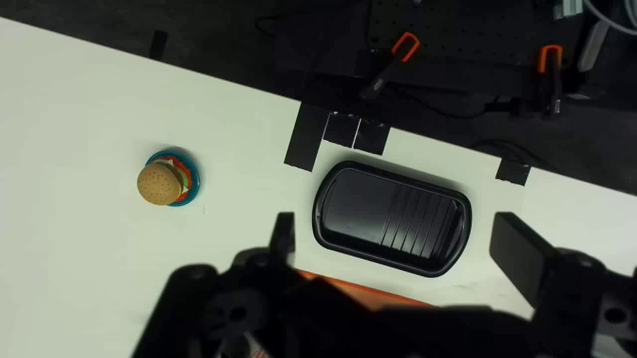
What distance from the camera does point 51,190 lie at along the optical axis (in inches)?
25.67

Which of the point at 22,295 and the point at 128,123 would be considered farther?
the point at 22,295

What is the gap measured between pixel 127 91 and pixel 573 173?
1554 mm

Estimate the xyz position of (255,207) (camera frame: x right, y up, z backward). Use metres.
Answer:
(-0.111, -0.047, -0.639)

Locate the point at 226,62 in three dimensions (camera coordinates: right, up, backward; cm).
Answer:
(-35.5, 45.1, -140.1)

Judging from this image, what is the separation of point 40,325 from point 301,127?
64.5 cm

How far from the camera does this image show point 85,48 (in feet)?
1.96

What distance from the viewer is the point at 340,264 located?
0.65 metres

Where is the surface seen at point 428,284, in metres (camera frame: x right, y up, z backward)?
(0.196, -0.186, -0.650)

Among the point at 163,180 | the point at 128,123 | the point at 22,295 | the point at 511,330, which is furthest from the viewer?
the point at 22,295

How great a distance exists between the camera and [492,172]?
60.6 cm

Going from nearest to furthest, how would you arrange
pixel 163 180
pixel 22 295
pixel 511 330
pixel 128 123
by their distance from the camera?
pixel 511 330 → pixel 163 180 → pixel 128 123 → pixel 22 295

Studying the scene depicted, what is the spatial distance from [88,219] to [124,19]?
3.442 ft

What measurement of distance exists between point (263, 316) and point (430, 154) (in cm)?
53.7

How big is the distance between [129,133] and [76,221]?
7.75 inches

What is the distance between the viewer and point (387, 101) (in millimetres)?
1401

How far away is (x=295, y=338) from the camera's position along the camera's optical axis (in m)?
0.10

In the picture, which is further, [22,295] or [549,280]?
[22,295]

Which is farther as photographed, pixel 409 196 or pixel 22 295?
pixel 22 295

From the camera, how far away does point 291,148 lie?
615mm

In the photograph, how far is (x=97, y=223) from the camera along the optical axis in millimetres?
661

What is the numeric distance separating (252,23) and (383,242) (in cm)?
108.0

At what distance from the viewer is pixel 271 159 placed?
0.62 m
